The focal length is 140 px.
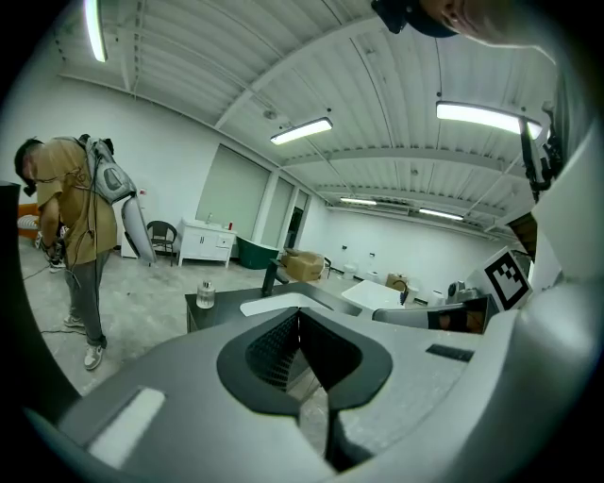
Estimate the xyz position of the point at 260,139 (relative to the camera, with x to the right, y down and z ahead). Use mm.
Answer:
(-886, -2198, 2663)

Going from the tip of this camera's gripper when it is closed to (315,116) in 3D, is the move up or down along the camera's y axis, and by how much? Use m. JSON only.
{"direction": "up", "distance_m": 1.913}

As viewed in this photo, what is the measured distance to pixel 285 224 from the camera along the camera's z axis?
4.477m

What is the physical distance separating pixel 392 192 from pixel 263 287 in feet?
12.932

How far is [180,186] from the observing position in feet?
6.851

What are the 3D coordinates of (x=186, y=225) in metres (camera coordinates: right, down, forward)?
(-1.902, -0.230, 1.993)

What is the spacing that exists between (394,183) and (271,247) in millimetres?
3566

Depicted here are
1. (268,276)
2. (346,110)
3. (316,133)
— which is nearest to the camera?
(268,276)

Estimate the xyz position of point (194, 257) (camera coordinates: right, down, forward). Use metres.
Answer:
(-1.903, 0.313, 2.210)

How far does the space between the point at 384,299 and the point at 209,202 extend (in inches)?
145.14

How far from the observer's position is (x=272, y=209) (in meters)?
4.053

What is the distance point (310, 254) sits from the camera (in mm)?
3735

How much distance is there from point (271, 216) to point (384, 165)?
3150mm

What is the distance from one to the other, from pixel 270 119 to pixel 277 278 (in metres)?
2.053

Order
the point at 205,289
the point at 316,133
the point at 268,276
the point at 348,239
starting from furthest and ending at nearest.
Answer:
the point at 348,239, the point at 316,133, the point at 268,276, the point at 205,289

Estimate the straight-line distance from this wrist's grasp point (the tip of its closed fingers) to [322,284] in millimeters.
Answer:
3646

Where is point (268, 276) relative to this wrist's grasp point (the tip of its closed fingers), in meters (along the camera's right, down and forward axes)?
(-0.173, 0.137, 0.595)

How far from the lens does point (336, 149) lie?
2.457 m

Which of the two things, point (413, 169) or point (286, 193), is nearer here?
point (413, 169)

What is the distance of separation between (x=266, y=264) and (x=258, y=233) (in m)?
0.880

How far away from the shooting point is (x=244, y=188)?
3.255 metres

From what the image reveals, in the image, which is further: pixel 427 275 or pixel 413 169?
pixel 427 275

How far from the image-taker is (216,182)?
2686mm

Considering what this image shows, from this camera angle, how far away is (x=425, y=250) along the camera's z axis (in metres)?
3.810

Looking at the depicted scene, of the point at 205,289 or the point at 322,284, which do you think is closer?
the point at 205,289

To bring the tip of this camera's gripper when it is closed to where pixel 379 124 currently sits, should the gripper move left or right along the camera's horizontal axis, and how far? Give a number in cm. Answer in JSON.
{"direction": "right", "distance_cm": 110.2}

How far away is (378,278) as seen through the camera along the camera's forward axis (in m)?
4.581
